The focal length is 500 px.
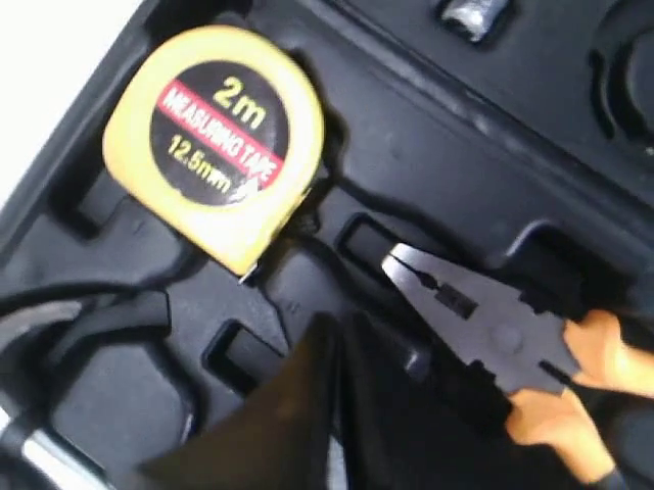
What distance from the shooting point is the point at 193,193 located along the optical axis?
5.66 inches

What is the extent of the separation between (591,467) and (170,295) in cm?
12.9

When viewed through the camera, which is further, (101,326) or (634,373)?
(101,326)

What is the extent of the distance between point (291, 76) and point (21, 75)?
0.104 meters

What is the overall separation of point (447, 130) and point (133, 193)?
9.2 cm

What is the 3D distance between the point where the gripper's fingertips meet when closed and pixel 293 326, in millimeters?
28

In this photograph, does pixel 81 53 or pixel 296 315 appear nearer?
pixel 296 315

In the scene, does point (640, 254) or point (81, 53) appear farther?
point (81, 53)

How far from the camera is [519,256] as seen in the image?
0.496 feet

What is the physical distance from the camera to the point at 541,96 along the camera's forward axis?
0.138m

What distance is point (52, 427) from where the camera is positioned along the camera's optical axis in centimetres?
15.8

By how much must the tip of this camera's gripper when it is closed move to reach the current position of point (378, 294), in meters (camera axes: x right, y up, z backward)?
(0.015, 0.012, -0.038)

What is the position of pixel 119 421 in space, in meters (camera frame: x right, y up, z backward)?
(-0.028, -0.027, -0.069)

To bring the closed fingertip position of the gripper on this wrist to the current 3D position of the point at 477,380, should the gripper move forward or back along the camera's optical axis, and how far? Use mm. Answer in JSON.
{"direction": "back", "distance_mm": 33}

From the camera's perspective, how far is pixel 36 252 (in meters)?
0.152

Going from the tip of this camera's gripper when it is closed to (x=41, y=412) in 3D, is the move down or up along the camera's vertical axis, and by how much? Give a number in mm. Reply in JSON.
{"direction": "down", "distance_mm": 25}

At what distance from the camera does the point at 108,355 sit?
15.4 centimetres

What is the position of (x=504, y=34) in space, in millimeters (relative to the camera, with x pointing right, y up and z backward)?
(49, 53, -141)

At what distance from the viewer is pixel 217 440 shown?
7.7 centimetres

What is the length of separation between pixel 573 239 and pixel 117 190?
0.135 metres

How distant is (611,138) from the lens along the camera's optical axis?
0.137 m

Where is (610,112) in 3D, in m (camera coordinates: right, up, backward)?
(0.078, 0.031, -0.140)

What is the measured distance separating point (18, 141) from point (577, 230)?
0.597 ft

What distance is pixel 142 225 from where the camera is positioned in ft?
0.486

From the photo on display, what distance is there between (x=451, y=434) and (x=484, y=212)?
74 mm
